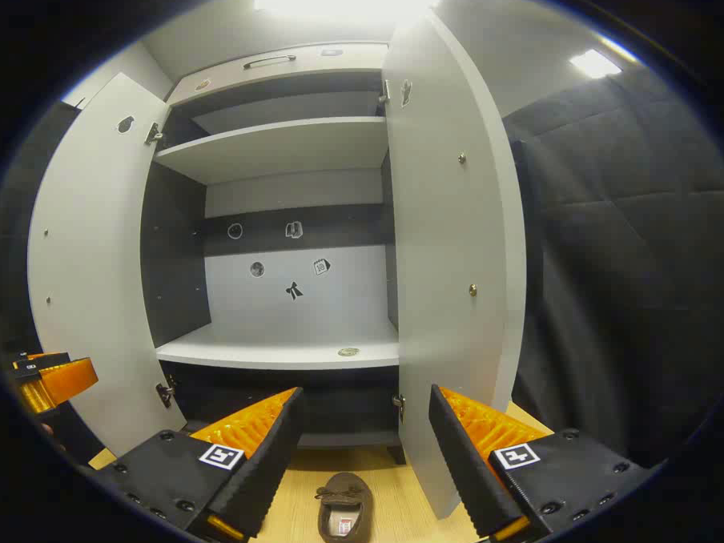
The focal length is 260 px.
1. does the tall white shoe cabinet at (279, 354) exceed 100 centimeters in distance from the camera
no
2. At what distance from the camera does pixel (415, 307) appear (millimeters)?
279
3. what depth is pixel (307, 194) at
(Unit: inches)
25.0
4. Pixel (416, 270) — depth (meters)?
0.265
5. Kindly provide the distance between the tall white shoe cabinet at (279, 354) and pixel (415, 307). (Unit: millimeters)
261
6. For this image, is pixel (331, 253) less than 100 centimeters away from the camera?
yes
